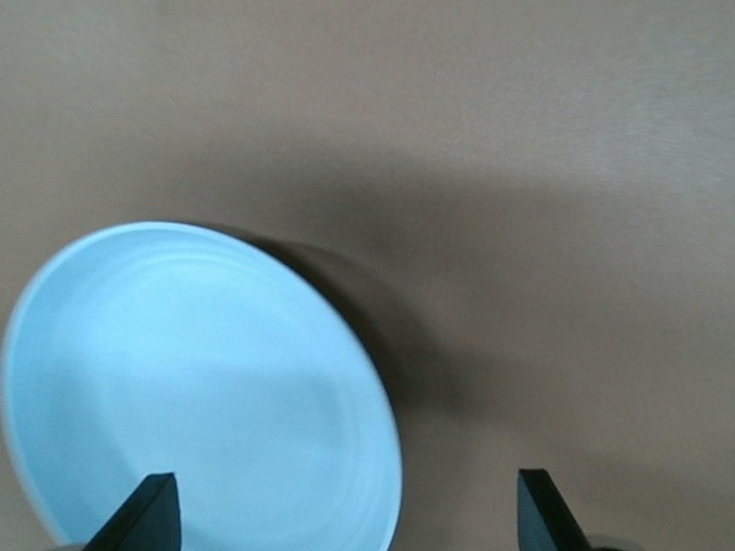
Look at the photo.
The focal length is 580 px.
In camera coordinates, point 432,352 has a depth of 9.6 inches.
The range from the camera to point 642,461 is 8.9 inches.
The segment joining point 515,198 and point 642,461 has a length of 4.6 inches.
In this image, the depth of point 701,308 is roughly 8.3 inches.
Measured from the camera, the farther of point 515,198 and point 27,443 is point 27,443.
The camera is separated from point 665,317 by 8.4 inches.
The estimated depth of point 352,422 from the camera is 9.9 inches.
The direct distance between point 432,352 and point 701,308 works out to 4.1 inches.
